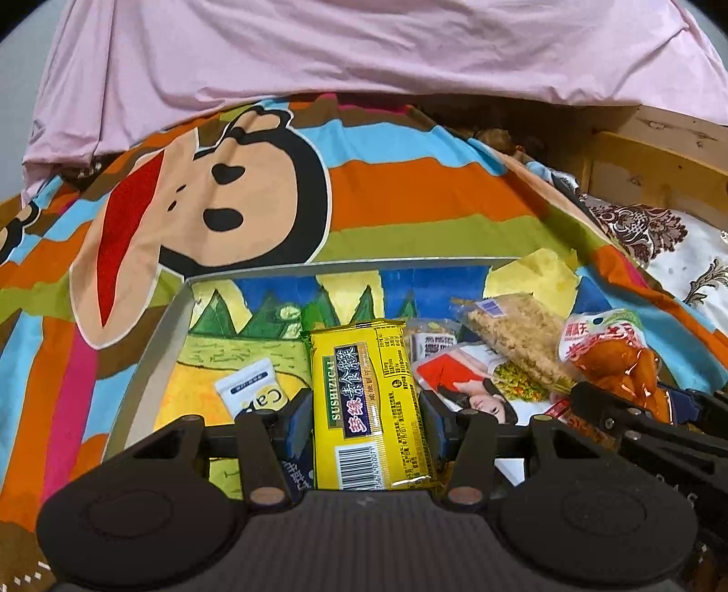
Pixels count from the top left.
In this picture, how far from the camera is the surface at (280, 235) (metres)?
Depth: 0.329 m.
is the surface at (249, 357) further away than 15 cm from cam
Yes
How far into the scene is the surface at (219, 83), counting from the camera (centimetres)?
It's 41.1 cm away.
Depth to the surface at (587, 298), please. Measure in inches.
It's 9.4 in away.
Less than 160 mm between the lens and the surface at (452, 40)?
No
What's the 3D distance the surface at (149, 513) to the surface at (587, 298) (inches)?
I get 11.9 in.
